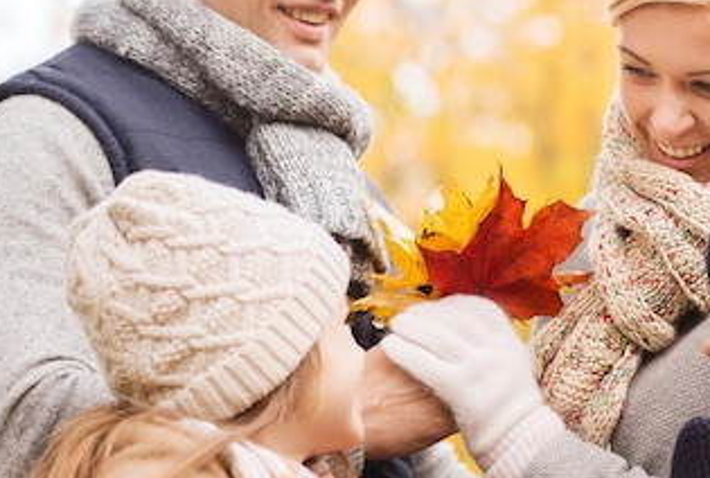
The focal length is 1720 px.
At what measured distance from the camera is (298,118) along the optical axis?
3.15m

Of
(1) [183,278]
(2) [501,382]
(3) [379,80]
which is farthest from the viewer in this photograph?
(3) [379,80]

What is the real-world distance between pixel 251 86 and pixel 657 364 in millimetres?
890

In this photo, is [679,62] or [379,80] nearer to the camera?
[679,62]

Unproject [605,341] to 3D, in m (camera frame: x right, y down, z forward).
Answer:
(0.41, 0.17, 2.82)

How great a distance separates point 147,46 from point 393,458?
0.87 metres

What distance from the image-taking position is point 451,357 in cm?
277

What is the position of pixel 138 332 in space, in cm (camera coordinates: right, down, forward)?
(-28, 12, 229)

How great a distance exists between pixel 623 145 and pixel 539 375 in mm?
425

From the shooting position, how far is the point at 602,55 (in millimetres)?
8769

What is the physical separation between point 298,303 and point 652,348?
73 centimetres

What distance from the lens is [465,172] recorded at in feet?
28.9

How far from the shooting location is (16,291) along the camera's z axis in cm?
272

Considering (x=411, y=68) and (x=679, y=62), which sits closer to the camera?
(x=679, y=62)

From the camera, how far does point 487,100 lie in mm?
8911

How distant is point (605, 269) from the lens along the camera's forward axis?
112 inches

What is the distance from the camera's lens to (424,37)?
899 centimetres

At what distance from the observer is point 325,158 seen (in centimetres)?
312

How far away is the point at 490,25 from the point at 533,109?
49 cm

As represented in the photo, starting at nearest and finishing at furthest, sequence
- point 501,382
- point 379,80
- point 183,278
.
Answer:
point 183,278, point 501,382, point 379,80

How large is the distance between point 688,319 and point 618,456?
27cm

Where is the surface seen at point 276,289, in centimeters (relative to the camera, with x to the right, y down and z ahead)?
(-10, 7, 231)

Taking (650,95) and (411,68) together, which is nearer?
(650,95)
